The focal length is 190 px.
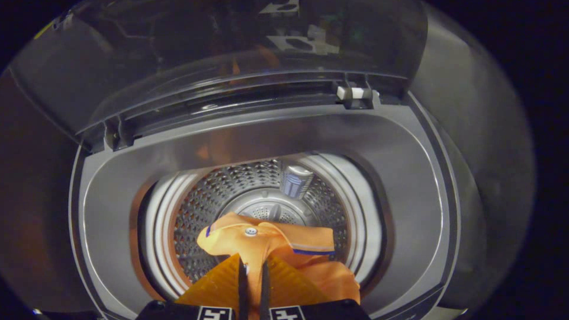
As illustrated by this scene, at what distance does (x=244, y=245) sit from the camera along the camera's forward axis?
0.132 meters

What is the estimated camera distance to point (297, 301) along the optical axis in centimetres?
6.8

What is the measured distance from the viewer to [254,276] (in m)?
0.101

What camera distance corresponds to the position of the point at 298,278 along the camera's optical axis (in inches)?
3.65

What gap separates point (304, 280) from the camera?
90 millimetres

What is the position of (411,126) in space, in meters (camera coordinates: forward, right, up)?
(0.132, 0.109, 0.036)

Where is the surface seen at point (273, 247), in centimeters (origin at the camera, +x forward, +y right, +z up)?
(13.2, -0.7, -7.6)

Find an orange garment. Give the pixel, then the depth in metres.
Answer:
(280, 249), 0.133 metres

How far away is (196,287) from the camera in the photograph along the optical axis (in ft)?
0.247

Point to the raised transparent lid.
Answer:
(227, 41)

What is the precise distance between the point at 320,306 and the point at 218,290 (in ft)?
0.187

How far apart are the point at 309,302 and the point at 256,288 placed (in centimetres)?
3.7

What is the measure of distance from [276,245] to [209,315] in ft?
0.297

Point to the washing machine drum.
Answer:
(250,195)

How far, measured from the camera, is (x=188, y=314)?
1.72 inches

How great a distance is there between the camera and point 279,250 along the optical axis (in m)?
0.132
